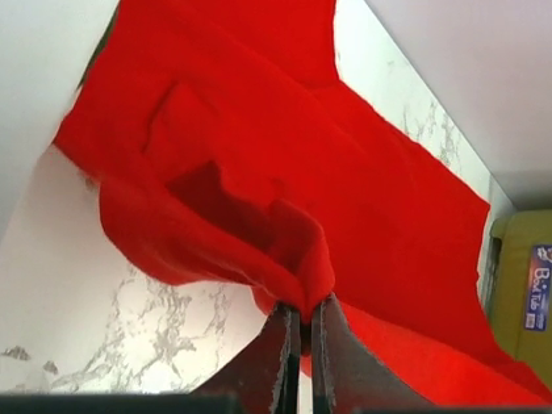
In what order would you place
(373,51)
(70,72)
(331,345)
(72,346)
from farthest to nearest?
(373,51) > (72,346) > (70,72) > (331,345)

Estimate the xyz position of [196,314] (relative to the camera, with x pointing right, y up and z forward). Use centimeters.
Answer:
(-5.4, -7.3, 35.1)

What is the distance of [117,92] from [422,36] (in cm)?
35.1

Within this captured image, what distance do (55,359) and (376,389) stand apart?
0.823ft

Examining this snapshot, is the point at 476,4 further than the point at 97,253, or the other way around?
the point at 476,4

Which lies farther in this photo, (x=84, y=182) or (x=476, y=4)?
(x=476, y=4)

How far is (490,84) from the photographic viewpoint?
1.880ft

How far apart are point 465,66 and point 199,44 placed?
33.5cm

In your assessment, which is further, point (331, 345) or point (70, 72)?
point (70, 72)

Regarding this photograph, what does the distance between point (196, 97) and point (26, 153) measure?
0.217 meters

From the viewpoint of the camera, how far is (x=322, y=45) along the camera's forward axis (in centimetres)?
45.3

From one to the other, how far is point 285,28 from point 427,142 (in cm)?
25.7

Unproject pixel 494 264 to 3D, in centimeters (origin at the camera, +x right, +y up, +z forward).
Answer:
(32.7, -8.6, 74.4)

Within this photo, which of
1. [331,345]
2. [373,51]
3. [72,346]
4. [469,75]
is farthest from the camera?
[469,75]

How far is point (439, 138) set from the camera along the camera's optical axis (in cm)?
63.1

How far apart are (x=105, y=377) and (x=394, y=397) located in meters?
0.267

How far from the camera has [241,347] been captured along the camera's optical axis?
1.238ft

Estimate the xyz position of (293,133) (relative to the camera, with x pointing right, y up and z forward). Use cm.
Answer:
(1.4, 5.7, 40.7)

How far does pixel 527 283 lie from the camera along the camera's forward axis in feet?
2.197

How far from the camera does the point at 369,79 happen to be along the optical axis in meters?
0.519

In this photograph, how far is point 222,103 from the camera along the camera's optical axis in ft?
1.200

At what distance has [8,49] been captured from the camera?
137mm

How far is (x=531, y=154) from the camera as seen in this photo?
0.678 metres
